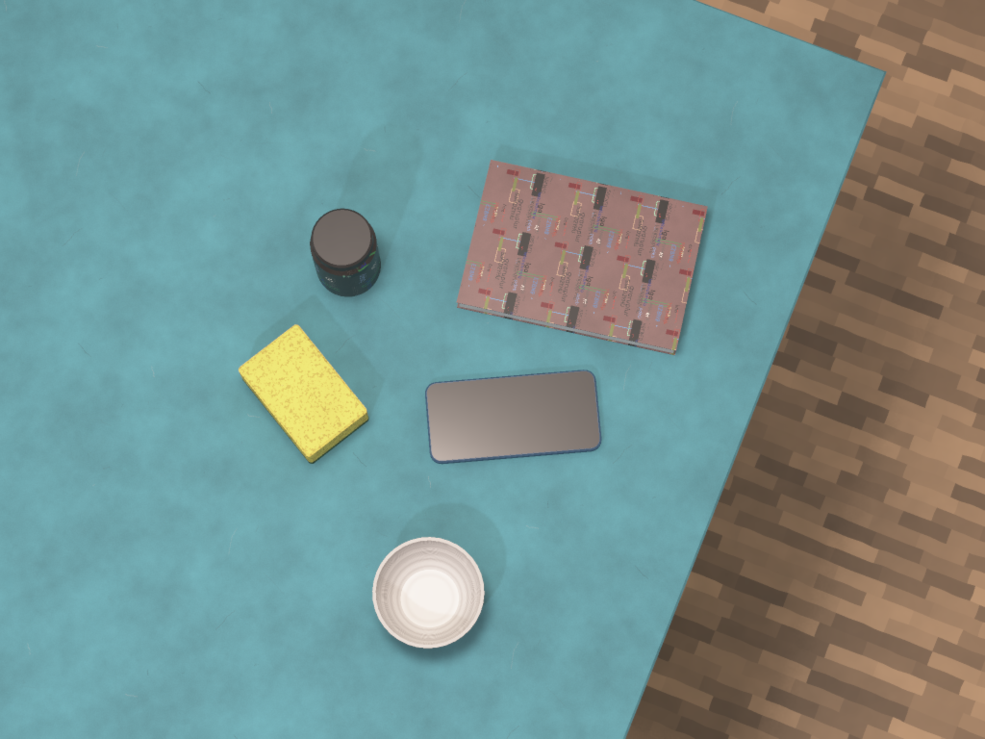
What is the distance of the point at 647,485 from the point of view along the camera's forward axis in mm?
2389

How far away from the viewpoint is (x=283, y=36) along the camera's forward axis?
2495 mm

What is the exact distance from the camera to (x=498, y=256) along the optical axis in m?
2.421

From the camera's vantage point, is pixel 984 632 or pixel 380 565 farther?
pixel 984 632

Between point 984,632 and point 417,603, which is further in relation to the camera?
point 984,632

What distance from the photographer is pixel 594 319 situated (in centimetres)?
240.6

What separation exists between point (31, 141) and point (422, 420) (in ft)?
1.527

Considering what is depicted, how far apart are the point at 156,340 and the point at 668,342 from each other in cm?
48.0

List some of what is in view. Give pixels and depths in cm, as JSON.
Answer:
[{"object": "book", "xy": [582, 257], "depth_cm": 242.0}, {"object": "jar", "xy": [345, 252], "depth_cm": 234.0}]

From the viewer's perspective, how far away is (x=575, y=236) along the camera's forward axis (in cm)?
242.5

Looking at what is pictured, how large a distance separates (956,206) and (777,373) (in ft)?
1.051

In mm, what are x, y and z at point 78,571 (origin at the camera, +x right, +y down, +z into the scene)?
(-381, 185, 2376)

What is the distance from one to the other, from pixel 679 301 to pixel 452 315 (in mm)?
213

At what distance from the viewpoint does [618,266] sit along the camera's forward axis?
7.932ft

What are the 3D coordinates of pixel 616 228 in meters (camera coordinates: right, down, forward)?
(0.116, -0.132, 2.426)

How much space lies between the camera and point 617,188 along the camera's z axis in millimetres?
2435

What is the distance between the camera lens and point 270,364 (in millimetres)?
2380
